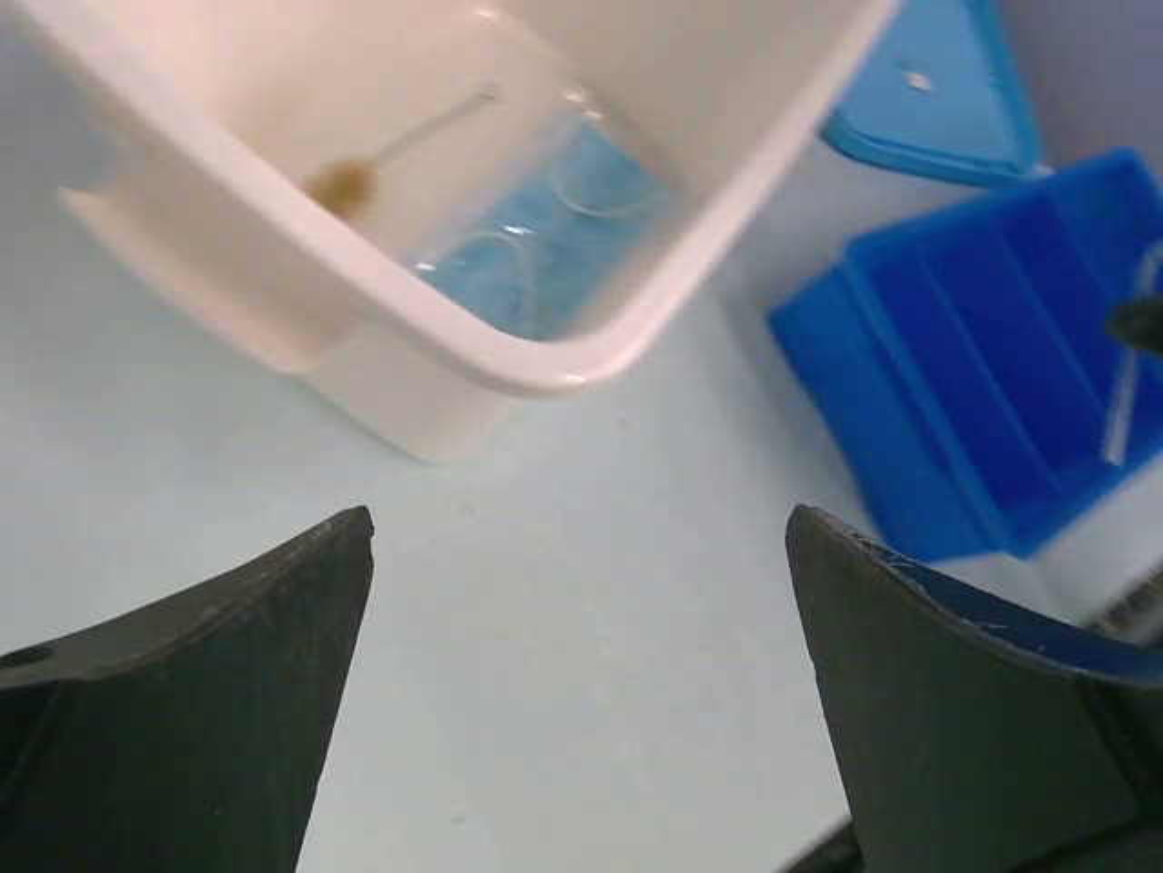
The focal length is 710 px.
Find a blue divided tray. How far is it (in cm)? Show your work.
Pixel: (954, 359)
Endpoints: (949, 209), (1056, 532)
Size in pixels = √((1056 − 949)² + (532 − 209)²) = 340 px
Actual size ≈ 20.3 cm
Distance from the camera = focal length × actual size / size in pixels = 710 × 20.3 / 340 = 42.4 cm
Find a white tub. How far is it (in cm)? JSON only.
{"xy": [224, 95], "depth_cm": 32.3}
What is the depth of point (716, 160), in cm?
44.4
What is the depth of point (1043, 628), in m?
0.084
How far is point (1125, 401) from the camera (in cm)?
49.4
